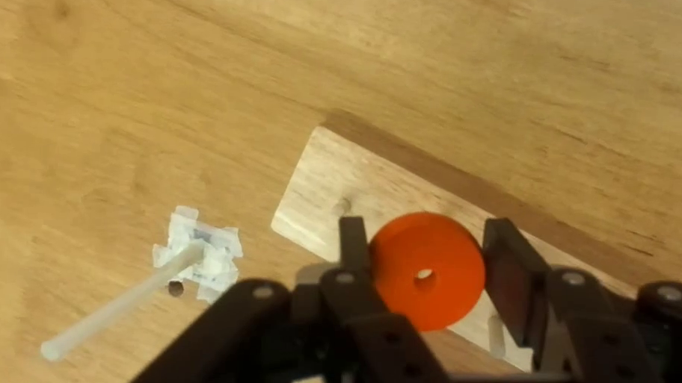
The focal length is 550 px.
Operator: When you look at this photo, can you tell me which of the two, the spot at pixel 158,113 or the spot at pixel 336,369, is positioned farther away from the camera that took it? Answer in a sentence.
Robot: In terms of distance to the camera, between the spot at pixel 158,113 and the spot at pixel 336,369 the larger belongs to the spot at pixel 158,113.
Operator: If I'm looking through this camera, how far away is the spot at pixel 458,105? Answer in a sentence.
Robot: From where the picture was taken, the spot at pixel 458,105 is about 23.7 cm away.
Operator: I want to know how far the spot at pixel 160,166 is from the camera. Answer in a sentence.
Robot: The distance from the camera to the spot at pixel 160,166 is 27.5 cm.
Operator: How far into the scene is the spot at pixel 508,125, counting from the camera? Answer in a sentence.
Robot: The distance between the lens and the spot at pixel 508,125 is 23.4 cm.
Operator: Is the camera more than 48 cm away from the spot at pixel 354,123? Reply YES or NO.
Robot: NO.
